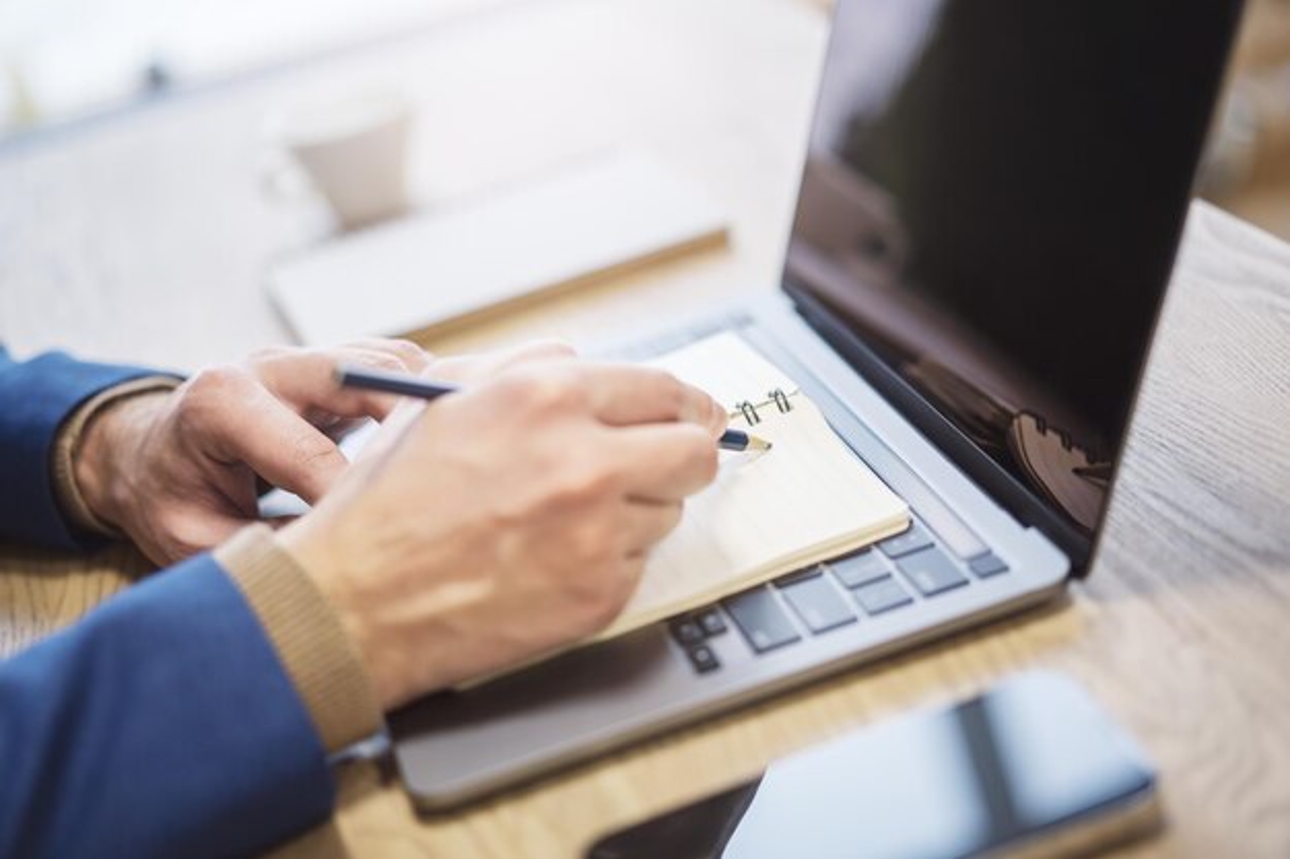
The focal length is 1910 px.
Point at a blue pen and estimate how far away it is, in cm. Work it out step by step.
Location: (439, 390)
Endpoints: (336, 373), (769, 448)
Apparent size = √((769 - 336)² + (448 - 373)²) = 439 px
Actual size ≈ 13.9 cm
Distance = focal length × actual size / apparent size = 1910 × 13.9 / 439 = 60.5 cm
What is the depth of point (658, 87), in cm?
105.2
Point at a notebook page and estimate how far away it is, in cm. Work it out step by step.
Location: (761, 493)
Endpoints: (619, 633), (808, 400)
Apparent size = √((808 - 619)² + (633 - 400)²) = 300 px
Actual size ≈ 9.7 cm
Distance = focal length × actual size / apparent size = 1910 × 9.7 / 300 = 61.8 cm
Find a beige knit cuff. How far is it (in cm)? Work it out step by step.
Location: (306, 637)
Endpoints: (242, 530), (365, 738)
Apparent size = √((365 - 242)² + (738 - 530)²) = 242 px
Actual size ≈ 7.1 cm
Distance = focal length × actual size / apparent size = 1910 × 7.1 / 242 = 56.0 cm
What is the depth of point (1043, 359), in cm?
61.0
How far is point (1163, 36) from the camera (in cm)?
55.3
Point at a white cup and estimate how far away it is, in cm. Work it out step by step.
Location: (347, 155)
Endpoints: (270, 139), (406, 167)
Apparent size = √((406 - 270)² + (167 - 139)²) = 139 px
Actual size ≈ 6.6 cm
Distance = focal length × actual size / apparent size = 1910 × 6.6 / 139 = 90.7 cm
